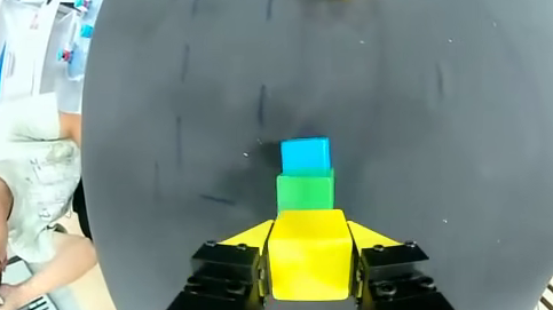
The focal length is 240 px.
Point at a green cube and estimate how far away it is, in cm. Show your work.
Pixel: (297, 191)
Edges: (277, 192), (333, 189)
Span in pixels = √((333 − 277)² + (192 − 189)²) = 56 px
Physical span ≈ 3.1 cm
Distance from the camera = focal length × physical span / span in pixels = 240 × 3.1 / 56 = 13.3 cm
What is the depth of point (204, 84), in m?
0.20
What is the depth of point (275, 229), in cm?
8.9
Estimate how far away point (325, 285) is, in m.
0.08
